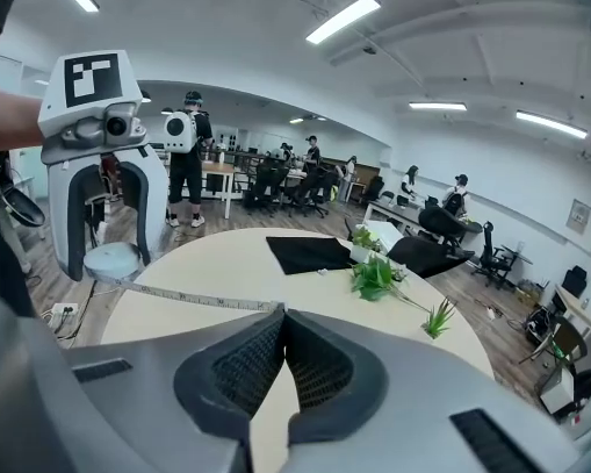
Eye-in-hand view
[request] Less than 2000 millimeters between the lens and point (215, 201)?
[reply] no
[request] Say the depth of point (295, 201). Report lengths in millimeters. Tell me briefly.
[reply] Point (295, 201) has a depth from the camera of 3303 millimeters.
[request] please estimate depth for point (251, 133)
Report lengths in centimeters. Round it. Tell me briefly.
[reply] Relative to the camera, point (251, 133) sits at a depth of 430 centimeters.
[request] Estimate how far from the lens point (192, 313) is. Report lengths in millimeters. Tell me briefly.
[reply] In camera coordinates, point (192, 313) has a depth of 324 millimeters.
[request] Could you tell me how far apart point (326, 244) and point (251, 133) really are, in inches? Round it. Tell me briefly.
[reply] Measured in 3D, the distance from point (326, 244) to point (251, 133) is 188 inches.
